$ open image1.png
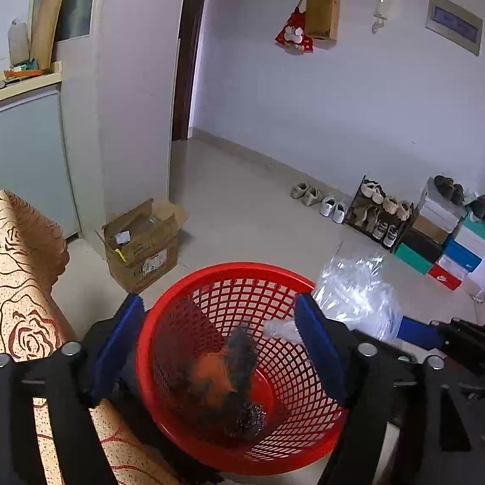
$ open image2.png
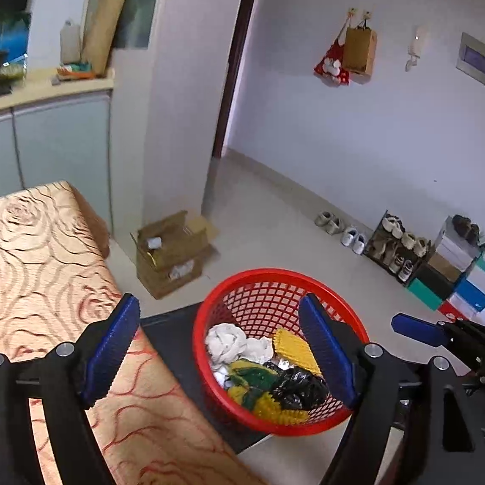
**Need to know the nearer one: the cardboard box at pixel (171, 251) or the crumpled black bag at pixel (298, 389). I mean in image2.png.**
crumpled black bag

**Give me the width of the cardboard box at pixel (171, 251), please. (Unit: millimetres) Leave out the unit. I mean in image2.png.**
370

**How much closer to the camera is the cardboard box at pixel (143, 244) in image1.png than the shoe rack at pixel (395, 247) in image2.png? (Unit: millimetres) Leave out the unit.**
477

